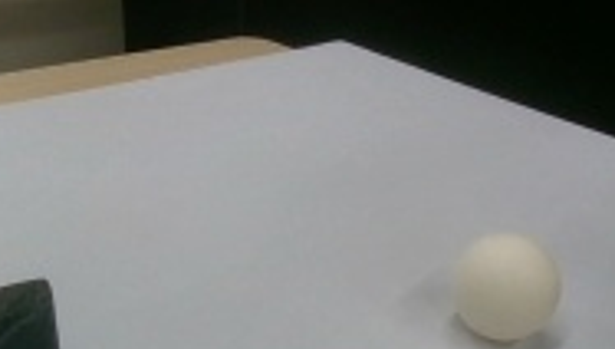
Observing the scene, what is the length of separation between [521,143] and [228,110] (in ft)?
0.608

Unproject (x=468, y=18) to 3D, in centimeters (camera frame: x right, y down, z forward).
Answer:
(21.0, -20.1, 95.3)

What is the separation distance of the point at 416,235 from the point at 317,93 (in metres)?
0.184

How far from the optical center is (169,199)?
0.335m

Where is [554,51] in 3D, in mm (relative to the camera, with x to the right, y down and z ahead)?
(297, -147, 871)

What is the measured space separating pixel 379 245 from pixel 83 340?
0.451 ft

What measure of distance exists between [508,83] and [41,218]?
73.9 cm

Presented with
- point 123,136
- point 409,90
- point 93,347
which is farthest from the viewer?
point 409,90

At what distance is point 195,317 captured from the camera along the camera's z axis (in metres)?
0.257

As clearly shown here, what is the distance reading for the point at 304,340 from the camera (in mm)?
252

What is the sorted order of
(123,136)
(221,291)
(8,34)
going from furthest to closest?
(8,34) > (123,136) > (221,291)

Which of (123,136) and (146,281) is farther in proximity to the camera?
(123,136)

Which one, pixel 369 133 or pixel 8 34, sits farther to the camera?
pixel 8 34

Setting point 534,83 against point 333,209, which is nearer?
point 333,209

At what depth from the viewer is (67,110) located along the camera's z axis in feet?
1.362

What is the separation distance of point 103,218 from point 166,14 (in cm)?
114.5

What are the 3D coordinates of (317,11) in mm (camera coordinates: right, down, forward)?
(16, -253, 1161)

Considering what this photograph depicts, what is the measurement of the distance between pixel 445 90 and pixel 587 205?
17.7 cm

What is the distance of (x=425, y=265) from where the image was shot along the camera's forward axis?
1.012ft

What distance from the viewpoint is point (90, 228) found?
30.3 cm

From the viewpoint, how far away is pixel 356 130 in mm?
443

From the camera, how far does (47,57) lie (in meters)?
1.725

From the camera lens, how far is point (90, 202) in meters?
0.324
